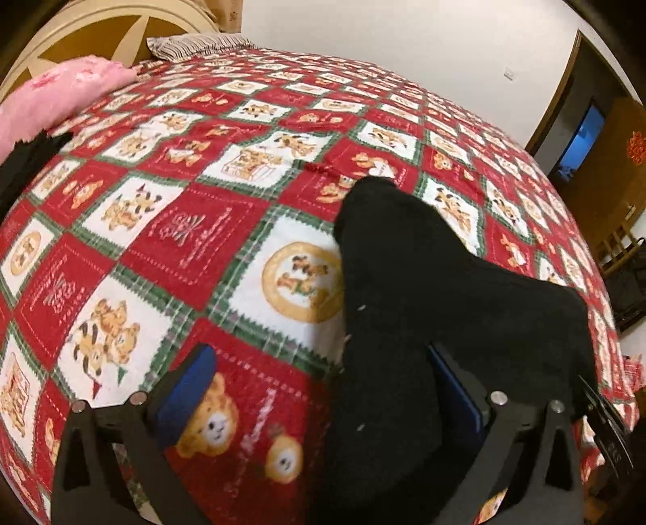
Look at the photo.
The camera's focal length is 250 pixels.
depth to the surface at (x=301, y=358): 11.7 cm
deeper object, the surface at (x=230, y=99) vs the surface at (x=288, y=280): the surface at (x=230, y=99)
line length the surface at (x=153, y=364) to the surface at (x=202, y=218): 10.7 cm
